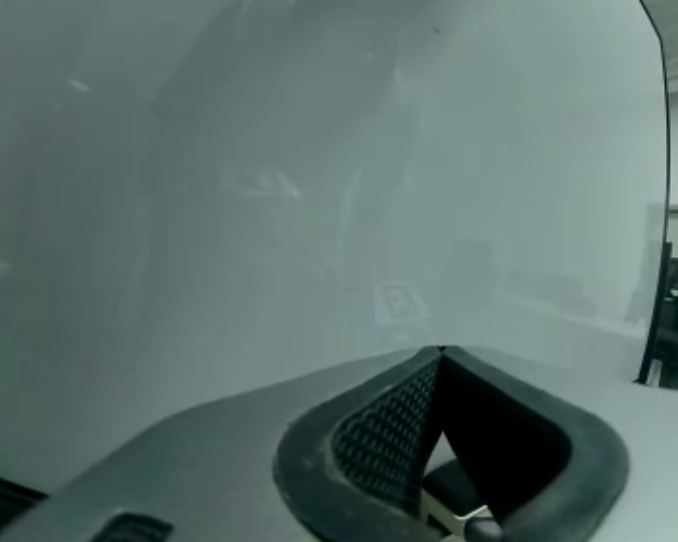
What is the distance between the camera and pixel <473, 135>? About 15.3 centimeters.
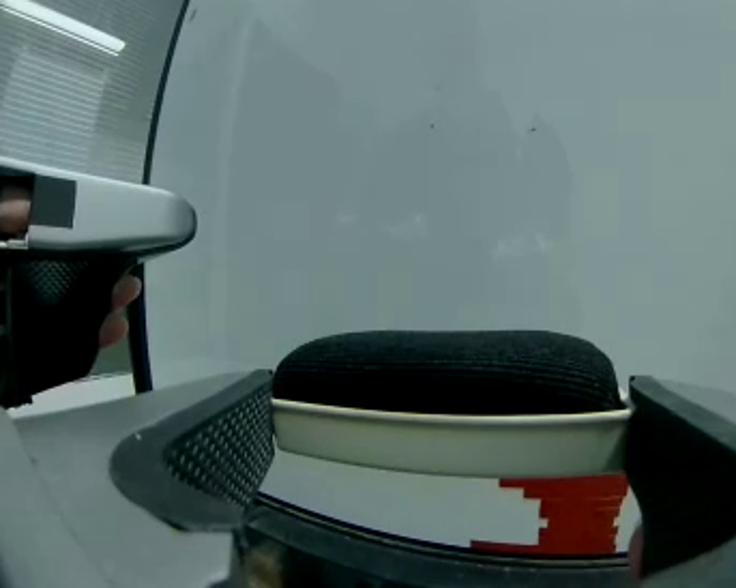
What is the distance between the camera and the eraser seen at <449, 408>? About 7.5 centimeters.
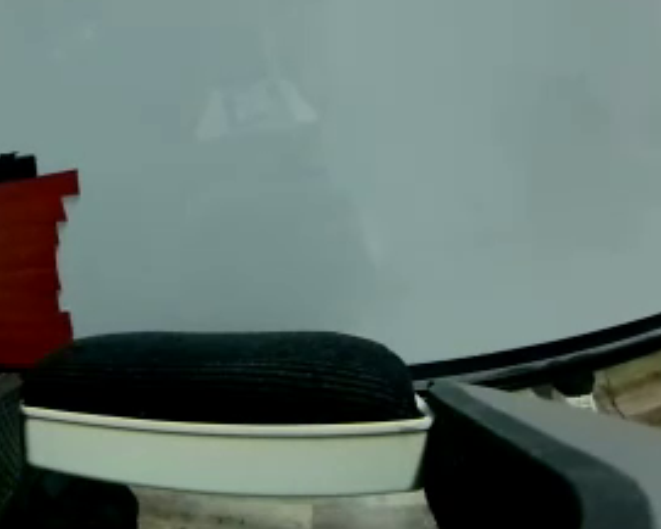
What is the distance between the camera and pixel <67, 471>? About 8.2 centimeters.
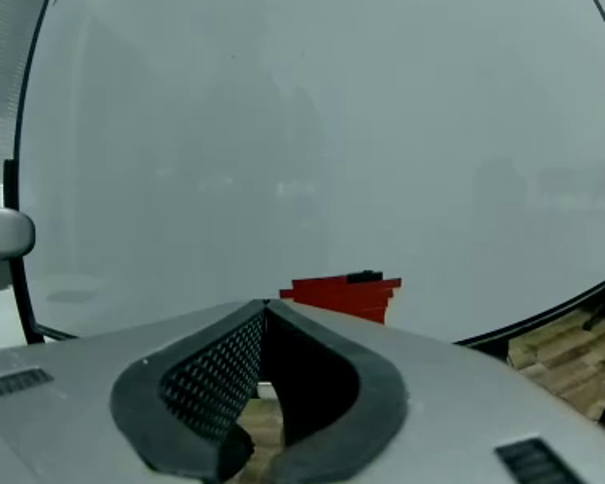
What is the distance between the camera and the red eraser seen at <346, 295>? About 23.7 centimeters.
